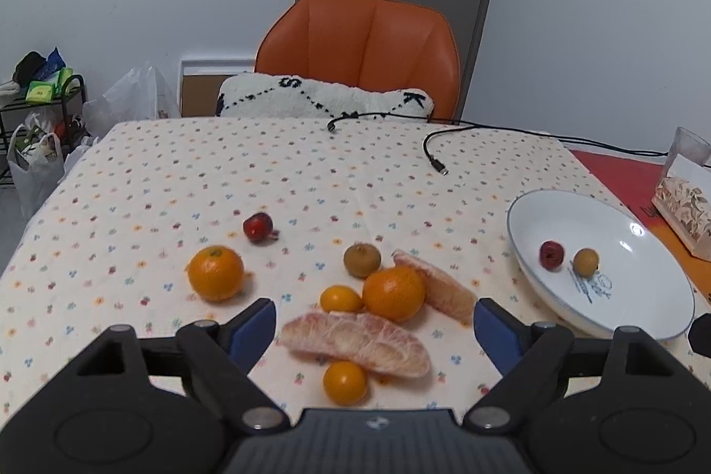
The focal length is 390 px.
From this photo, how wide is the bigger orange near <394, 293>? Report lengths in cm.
4.2 centimetres.
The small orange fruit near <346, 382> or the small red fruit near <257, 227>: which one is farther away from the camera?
The small red fruit.
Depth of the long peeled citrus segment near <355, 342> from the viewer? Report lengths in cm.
22.0 centimetres.
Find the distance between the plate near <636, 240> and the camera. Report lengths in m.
0.357 metres.
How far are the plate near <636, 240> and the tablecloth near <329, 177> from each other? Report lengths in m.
0.347 metres.
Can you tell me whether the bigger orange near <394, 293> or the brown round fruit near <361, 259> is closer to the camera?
The bigger orange.
